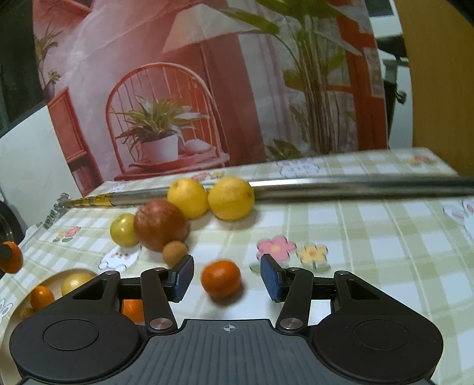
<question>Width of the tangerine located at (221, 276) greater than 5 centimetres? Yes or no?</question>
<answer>no</answer>
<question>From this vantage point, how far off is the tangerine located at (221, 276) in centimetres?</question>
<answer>18.2</answer>
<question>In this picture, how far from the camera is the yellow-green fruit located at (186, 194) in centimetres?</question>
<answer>28.4</answer>
